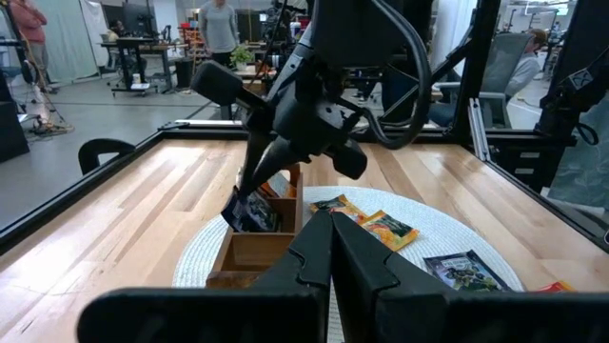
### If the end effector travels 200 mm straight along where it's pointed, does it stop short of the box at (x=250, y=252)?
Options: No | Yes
No

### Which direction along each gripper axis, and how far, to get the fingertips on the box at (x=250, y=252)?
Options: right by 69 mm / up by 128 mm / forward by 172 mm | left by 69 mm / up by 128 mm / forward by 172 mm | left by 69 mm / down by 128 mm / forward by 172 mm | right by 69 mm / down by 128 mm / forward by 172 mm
left by 69 mm / down by 128 mm / forward by 172 mm

